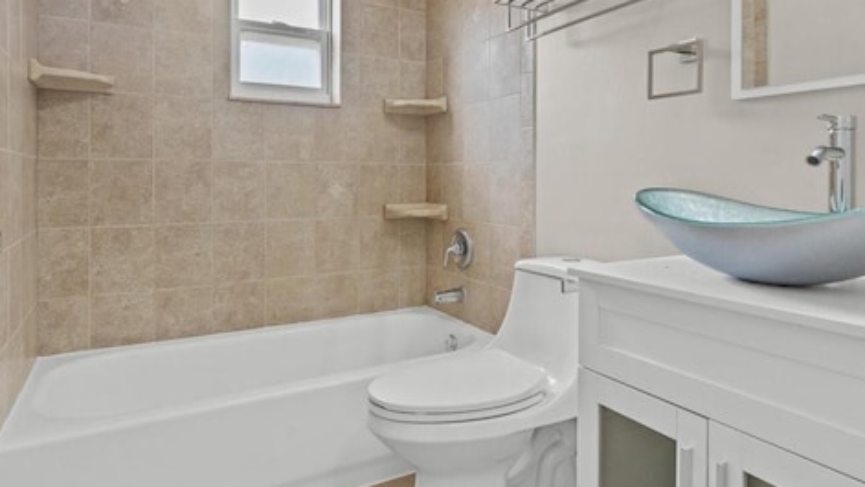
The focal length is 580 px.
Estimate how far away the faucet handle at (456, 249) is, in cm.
260.9
